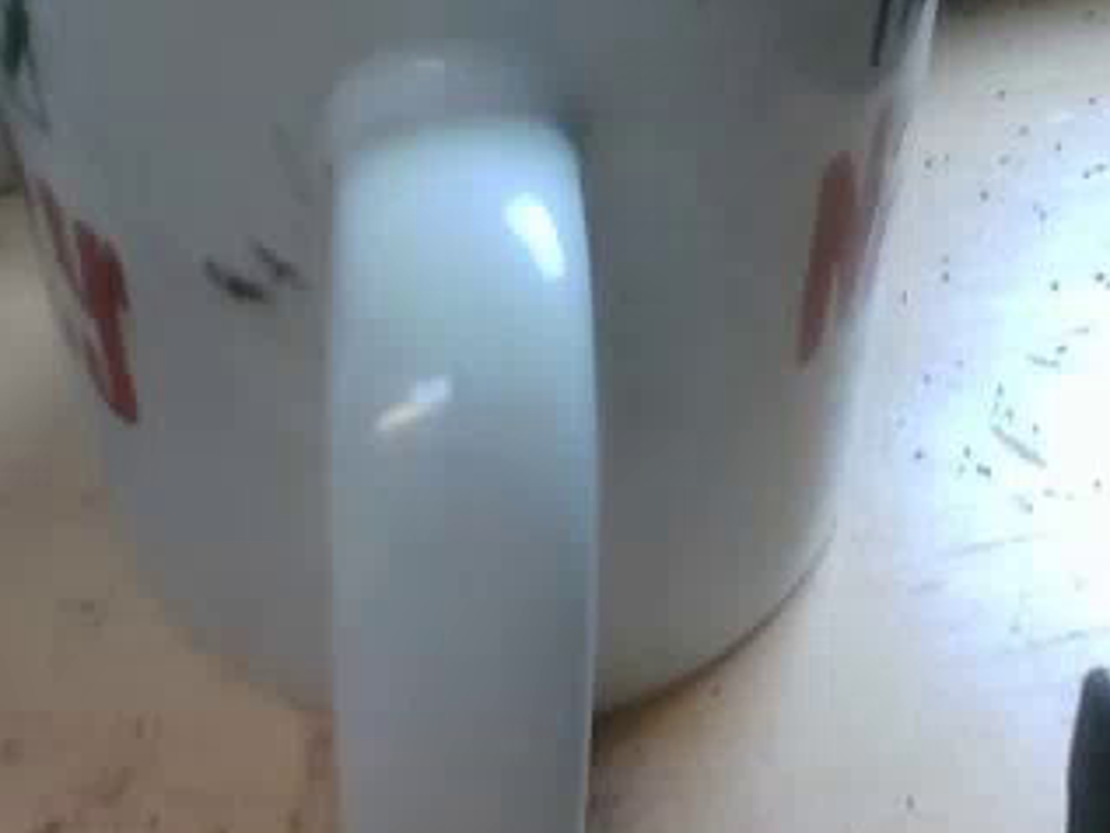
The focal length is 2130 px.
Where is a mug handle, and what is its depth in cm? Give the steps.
Location: (463, 376)
Edges: (330, 533), (597, 533)
Apparent size = 597 - 330 = 267 px
Actual size ≈ 1.6 cm
Depth = focal length × actual size / apparent size = 2130 × 1.6 / 267 = 12.8 cm
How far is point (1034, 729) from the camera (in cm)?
20.4
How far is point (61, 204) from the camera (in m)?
0.165
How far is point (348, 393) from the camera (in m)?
0.130
